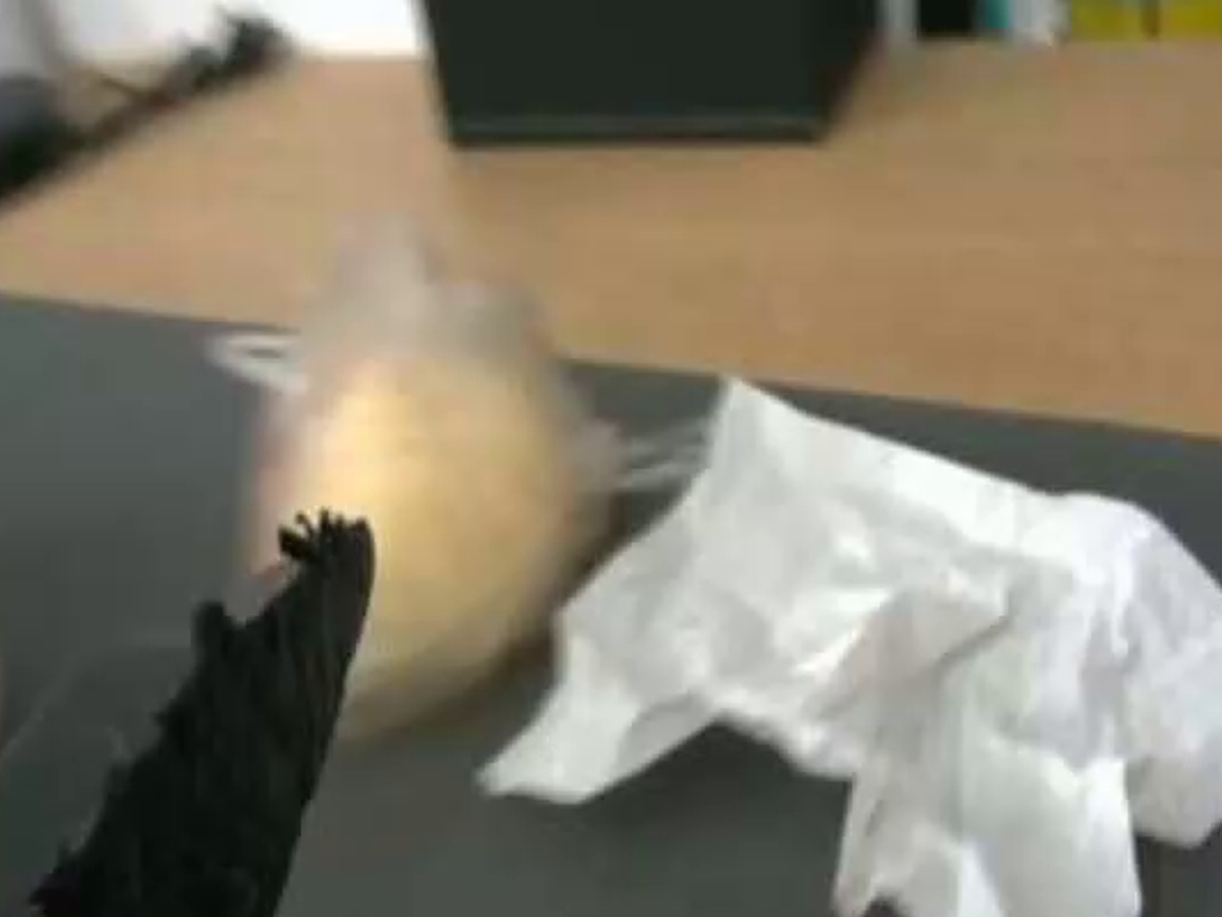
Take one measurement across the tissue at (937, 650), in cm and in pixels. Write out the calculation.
Actual size ≈ 10.3 cm
Opposite edges: (836, 913), (1003, 482)
Size in pixels = √((1003 − 836)² + (913 − 482)²) = 462 px
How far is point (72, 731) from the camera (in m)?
0.08
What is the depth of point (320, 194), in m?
0.53
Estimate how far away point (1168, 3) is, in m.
0.93
